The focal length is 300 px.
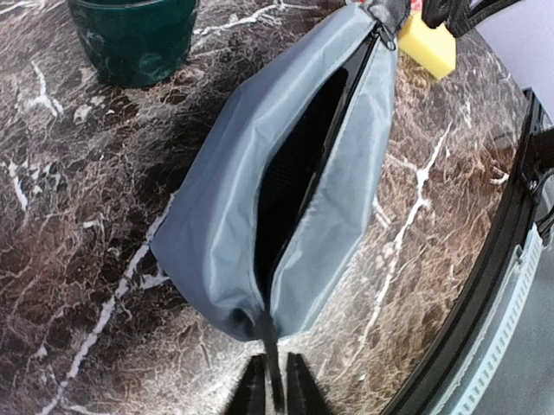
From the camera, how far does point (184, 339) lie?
170 mm

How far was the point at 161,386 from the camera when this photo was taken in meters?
0.158

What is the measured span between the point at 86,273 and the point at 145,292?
0.041 metres

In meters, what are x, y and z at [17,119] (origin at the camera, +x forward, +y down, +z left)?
(0.161, -0.067, 0.191)

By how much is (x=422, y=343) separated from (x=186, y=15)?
12.07 inches

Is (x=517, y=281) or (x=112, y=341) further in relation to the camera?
(x=517, y=281)

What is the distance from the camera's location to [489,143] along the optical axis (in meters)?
0.307

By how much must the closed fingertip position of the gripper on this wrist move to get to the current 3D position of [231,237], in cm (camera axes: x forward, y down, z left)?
(0.9, -4.4, 1.6)

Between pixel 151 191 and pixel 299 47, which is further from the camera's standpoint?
pixel 151 191

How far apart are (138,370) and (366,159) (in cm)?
18.3

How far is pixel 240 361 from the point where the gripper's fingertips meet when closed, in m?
0.098

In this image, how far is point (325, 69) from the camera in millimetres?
132

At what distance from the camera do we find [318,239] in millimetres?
125

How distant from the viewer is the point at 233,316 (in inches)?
4.03

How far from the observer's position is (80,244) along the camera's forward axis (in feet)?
0.534

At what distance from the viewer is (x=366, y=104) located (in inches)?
5.70

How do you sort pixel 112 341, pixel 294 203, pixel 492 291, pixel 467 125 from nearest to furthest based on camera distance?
pixel 294 203 < pixel 112 341 < pixel 492 291 < pixel 467 125

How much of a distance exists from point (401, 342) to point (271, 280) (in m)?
0.169

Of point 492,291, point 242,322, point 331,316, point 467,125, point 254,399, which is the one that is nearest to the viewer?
point 254,399

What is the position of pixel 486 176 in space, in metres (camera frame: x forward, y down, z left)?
(0.289, -0.038, -0.260)

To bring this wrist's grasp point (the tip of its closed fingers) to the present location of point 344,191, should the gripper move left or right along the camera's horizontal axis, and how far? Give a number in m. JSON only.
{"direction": "right", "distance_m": 0.031}

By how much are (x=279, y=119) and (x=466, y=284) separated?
257 millimetres

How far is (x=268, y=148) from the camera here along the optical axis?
0.372 ft

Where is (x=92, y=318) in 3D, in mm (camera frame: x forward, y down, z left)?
(155, 69, 112)

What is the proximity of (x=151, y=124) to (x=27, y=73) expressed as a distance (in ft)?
0.424

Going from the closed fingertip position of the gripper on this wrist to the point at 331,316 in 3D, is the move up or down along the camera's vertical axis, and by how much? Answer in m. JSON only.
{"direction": "down", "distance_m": 0.023}

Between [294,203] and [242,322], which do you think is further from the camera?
[294,203]
